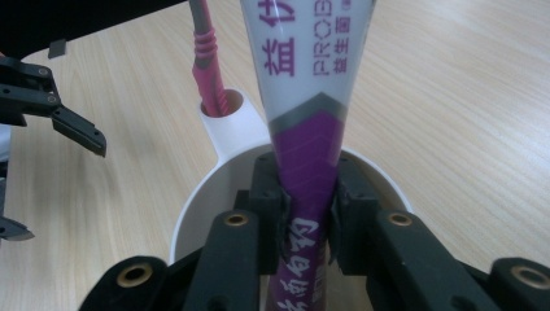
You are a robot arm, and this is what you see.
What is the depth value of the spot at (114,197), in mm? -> About 221 mm
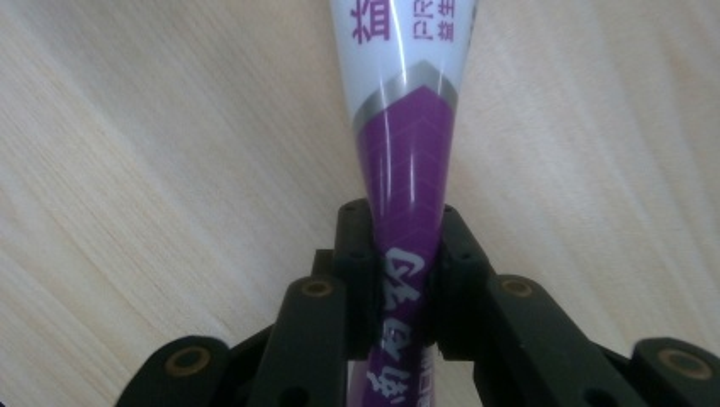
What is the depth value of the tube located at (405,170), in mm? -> About 70 mm
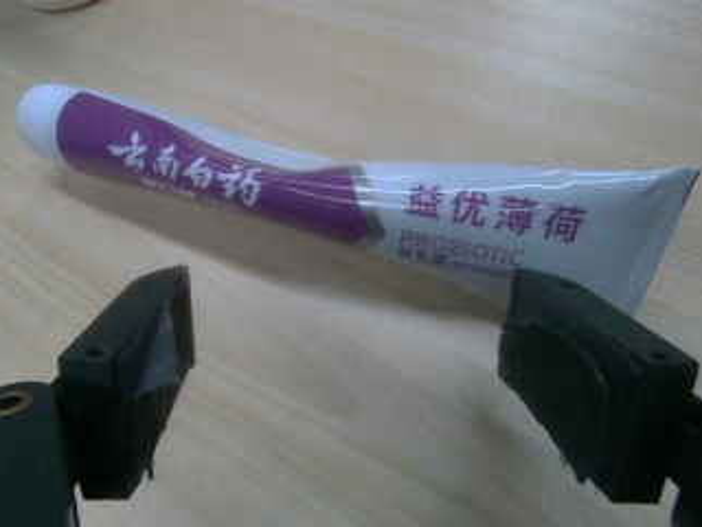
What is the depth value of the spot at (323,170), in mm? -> About 124 mm
